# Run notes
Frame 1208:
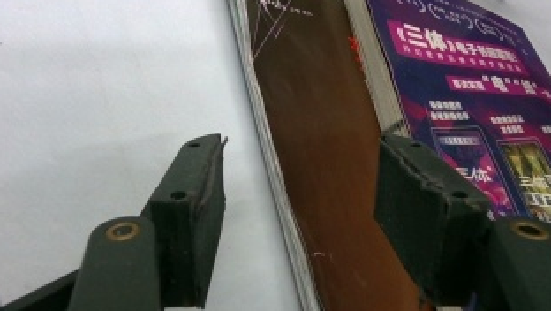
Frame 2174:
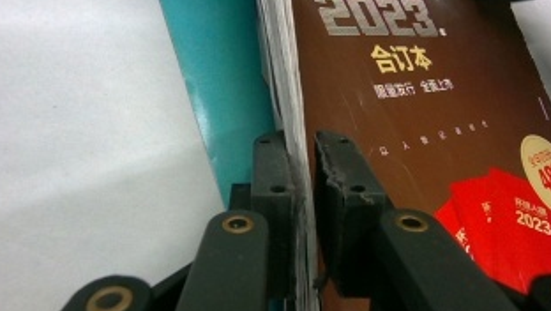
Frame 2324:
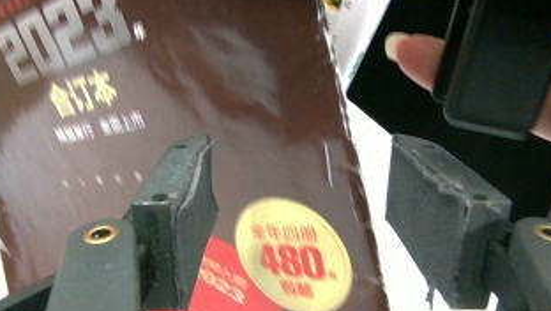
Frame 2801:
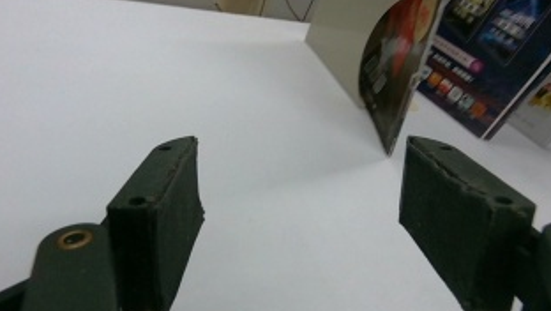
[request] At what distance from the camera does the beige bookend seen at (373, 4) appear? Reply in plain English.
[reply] Somewhere near 34.8 cm.
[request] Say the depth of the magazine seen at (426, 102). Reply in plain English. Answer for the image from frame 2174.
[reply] The depth is 16.5 cm.
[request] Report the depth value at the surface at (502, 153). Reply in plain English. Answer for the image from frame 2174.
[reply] Close to 18.2 cm.
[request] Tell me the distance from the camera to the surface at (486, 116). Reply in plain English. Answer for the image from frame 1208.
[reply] 20.8 cm from the camera.
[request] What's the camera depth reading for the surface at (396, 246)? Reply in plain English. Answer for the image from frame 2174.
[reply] Around 6.3 cm.
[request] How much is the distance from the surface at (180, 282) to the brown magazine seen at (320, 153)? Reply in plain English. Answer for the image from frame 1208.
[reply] ~9.9 cm
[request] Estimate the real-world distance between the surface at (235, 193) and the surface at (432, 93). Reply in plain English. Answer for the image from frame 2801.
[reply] Around 29.8 cm, point to point.
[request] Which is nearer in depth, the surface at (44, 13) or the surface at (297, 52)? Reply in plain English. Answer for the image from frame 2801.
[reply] The nearer one is the surface at (44, 13).
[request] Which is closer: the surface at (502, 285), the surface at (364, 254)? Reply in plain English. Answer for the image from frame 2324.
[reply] The nearer one is the surface at (502, 285).
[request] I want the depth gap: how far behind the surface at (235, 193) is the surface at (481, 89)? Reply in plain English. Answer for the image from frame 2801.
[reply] Roughly 15.2 cm farther from the camera.
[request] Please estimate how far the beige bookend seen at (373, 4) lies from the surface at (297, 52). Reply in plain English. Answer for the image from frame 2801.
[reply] I get 11.0 cm.
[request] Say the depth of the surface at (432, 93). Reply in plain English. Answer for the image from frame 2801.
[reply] 43.9 cm.
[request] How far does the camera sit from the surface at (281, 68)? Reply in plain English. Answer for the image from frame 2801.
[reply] Roughly 39.2 cm.
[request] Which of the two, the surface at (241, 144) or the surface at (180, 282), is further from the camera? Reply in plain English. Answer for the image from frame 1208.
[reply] The surface at (241, 144) is farther.
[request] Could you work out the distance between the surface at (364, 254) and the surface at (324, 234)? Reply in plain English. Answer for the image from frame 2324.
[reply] Best guess: 1.5 cm.
